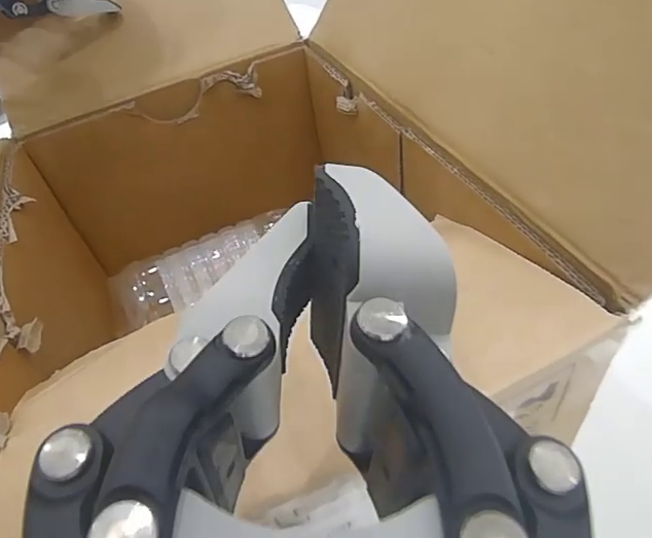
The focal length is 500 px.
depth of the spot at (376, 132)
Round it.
0.32 m
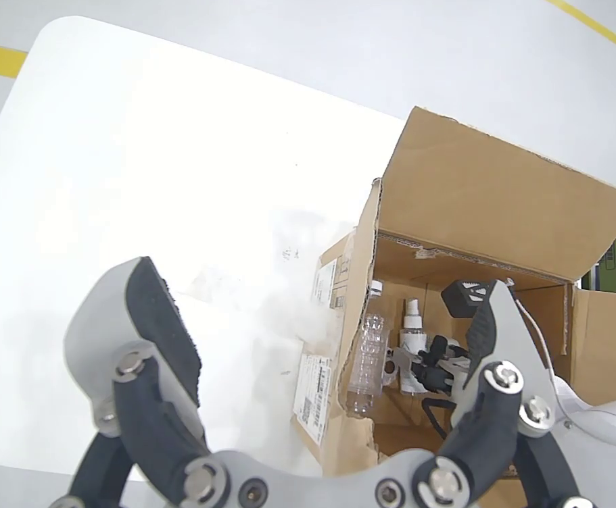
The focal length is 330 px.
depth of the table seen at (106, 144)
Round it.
0.44 m
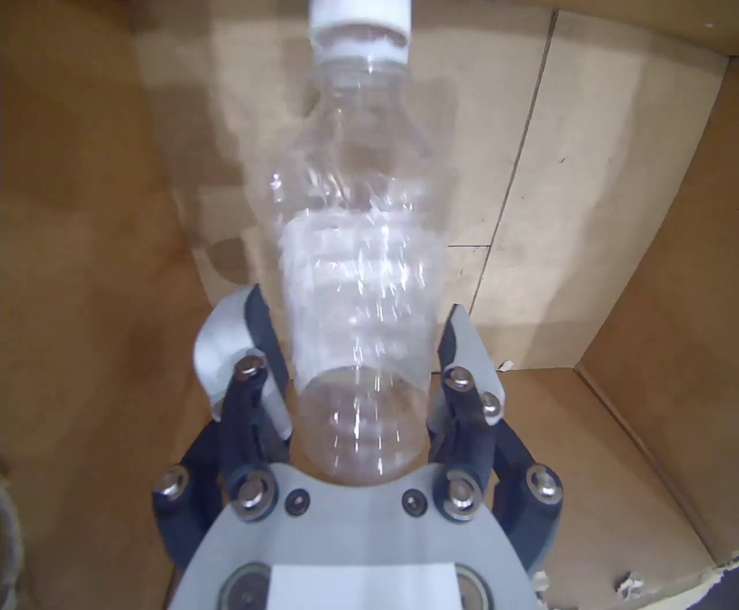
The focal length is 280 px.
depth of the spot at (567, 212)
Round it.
0.15 m
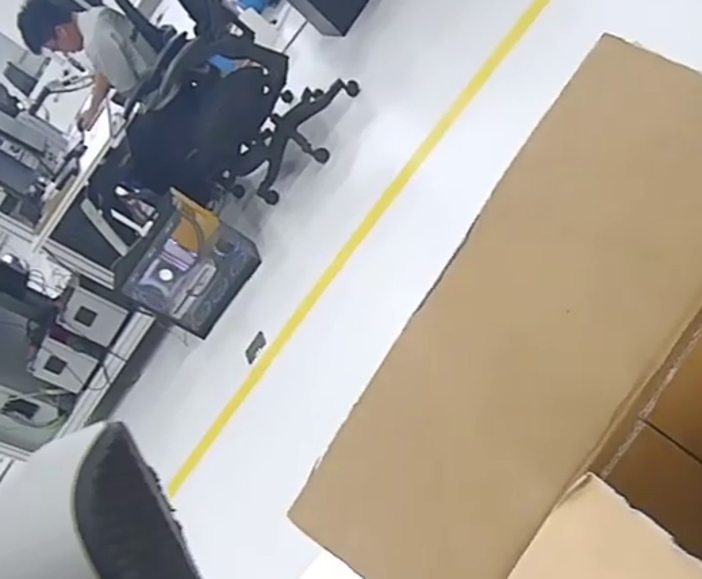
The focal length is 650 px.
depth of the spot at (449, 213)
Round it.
2.03 m
